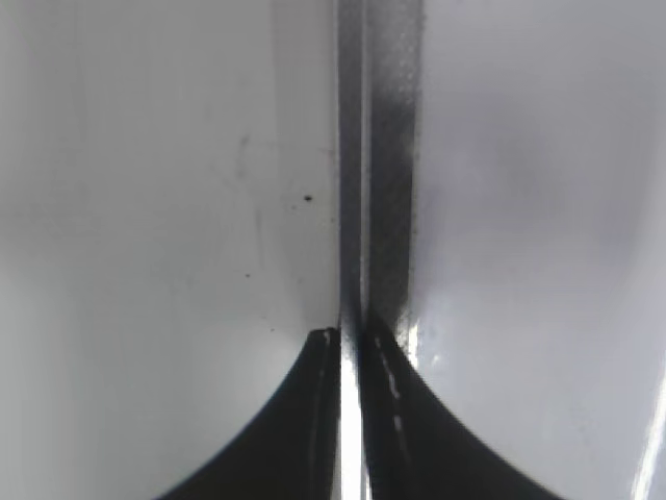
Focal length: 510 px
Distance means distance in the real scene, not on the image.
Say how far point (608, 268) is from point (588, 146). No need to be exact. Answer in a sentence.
As the crow flies, point (608, 268) to point (588, 146) is 0.03 m.
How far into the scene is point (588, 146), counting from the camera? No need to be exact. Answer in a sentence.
The depth of point (588, 146) is 0.11 m.
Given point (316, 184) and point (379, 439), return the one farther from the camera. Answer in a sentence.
Of the pair point (316, 184) and point (379, 439), the one farther out is point (316, 184).
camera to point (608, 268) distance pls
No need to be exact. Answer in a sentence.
The distance between the lens and point (608, 268) is 0.12 m.
